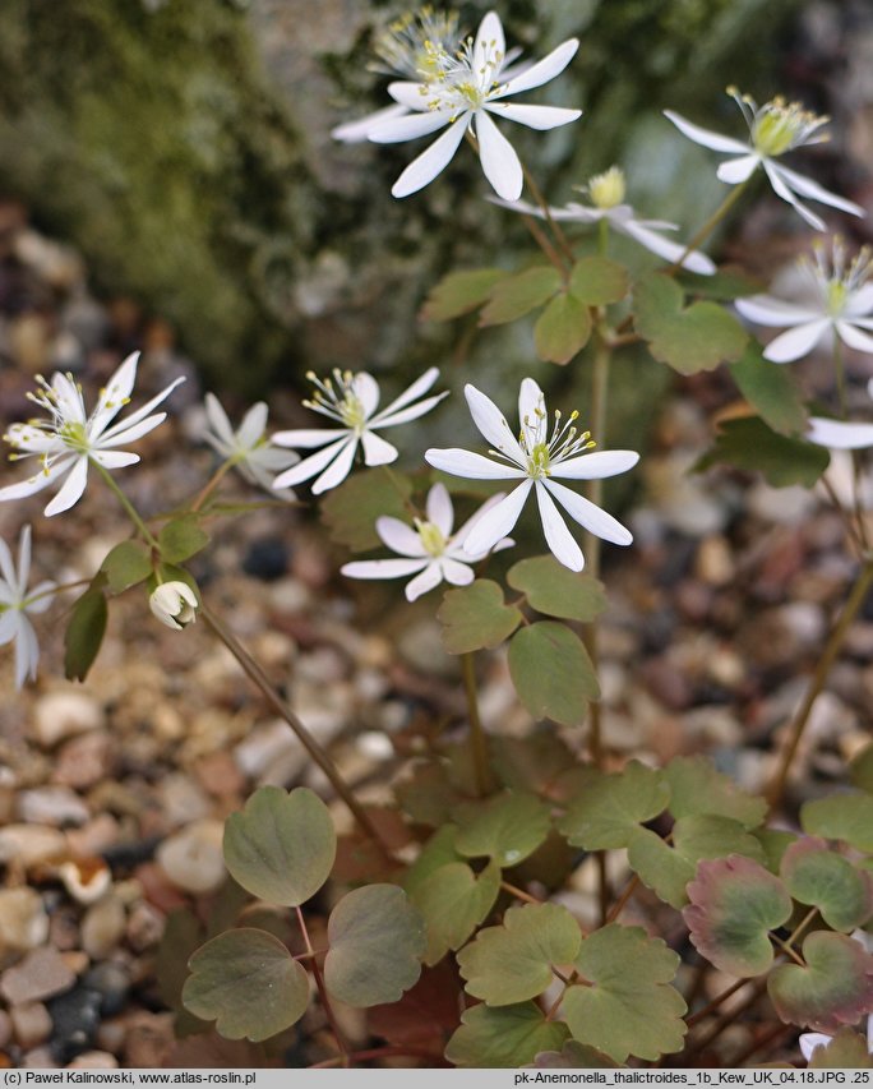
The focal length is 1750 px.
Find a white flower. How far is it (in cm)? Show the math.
Location: (619, 220)
Edges: (492, 199), (714, 266)
Size in pixels = sqrt((714 - 492)**2 + (266 - 199)**2) = 232 px
Real size ~ 2.6 cm
Distance = focal length * real size / size in pixels = 1750 * 2.6 / 232 = 19.6 cm
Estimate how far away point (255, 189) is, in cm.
24.0
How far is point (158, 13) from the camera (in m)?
0.236
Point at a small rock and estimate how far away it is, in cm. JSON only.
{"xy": [194, 857], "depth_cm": 21.1}
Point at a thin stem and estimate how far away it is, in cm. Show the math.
Location: (295, 724)
Edges: (203, 607), (389, 854)
Size in pixels = sqrt((389 - 203)**2 + (854 - 607)**2) = 309 px
Real size ~ 3.3 cm
Distance = focal length * real size / size in pixels = 1750 * 3.3 / 309 = 18.7 cm
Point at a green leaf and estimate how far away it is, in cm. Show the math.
Location: (627, 995)
Edges: (610, 923), (641, 1057)
Size in pixels = sqrt((641 - 610)**2 + (1057 - 923)**2) = 138 px
Real size ~ 1.3 cm
Distance = focal length * real size / size in pixels = 1750 * 1.3 / 138 = 16.5 cm
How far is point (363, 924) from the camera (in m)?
0.170
